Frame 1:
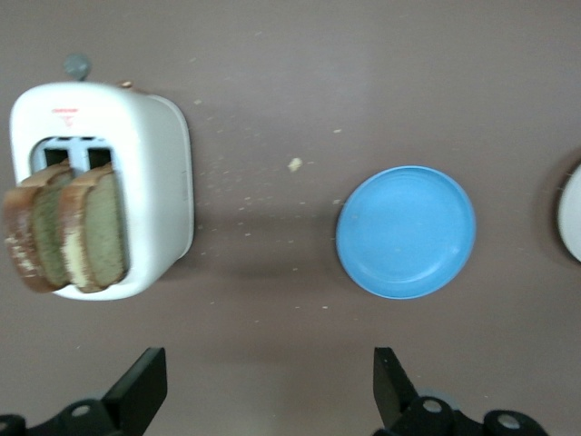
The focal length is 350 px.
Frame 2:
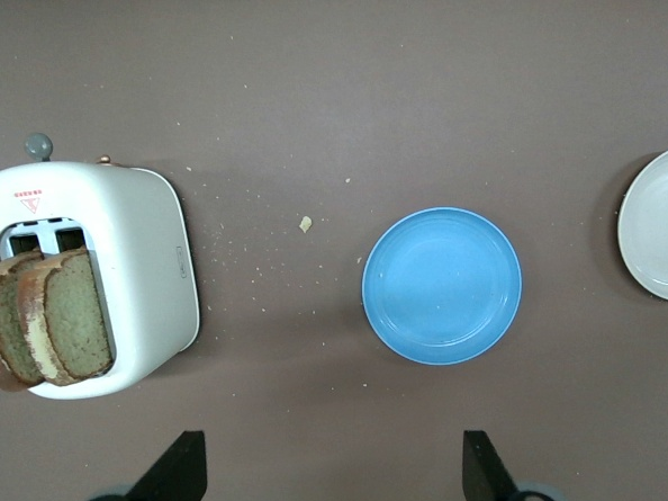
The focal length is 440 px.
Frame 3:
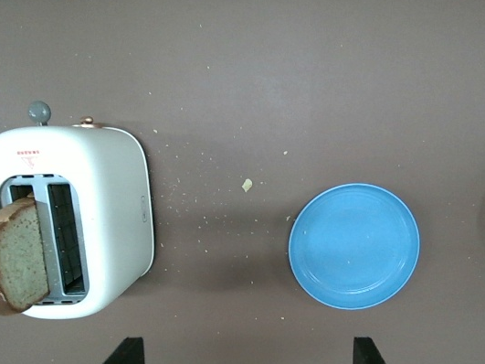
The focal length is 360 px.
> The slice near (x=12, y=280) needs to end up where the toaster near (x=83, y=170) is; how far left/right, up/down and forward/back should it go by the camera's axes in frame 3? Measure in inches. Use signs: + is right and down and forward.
[2.1, -4.4, 1.3]
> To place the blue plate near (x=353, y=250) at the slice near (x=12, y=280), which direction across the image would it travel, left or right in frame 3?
left
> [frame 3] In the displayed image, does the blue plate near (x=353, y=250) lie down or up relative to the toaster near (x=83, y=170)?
down
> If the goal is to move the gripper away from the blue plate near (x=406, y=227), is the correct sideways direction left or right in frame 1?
left
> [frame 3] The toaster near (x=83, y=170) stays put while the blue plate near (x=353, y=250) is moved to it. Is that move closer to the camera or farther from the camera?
closer
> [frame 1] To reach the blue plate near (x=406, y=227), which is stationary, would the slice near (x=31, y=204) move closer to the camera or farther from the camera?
farther
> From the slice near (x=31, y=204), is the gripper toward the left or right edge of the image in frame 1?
right
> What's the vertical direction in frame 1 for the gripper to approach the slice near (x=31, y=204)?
up
